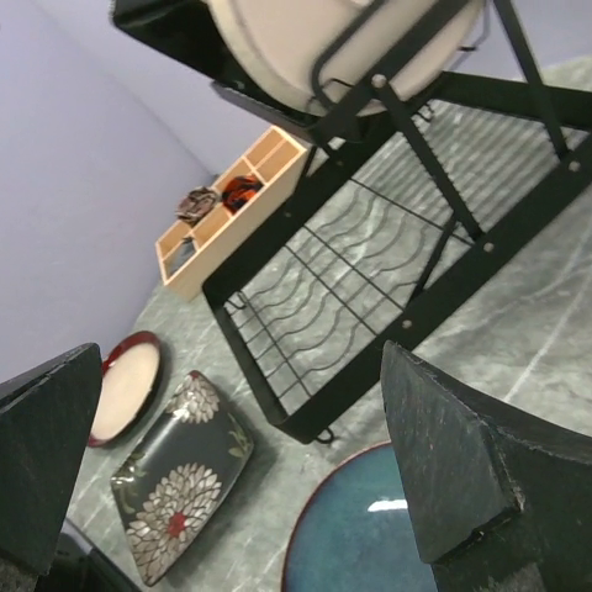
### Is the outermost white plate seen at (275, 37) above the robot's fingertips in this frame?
yes

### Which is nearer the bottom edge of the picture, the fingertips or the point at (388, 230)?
the fingertips

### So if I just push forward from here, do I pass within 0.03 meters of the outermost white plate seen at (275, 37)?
yes

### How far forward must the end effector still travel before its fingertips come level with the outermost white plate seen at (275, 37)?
22.6 centimeters

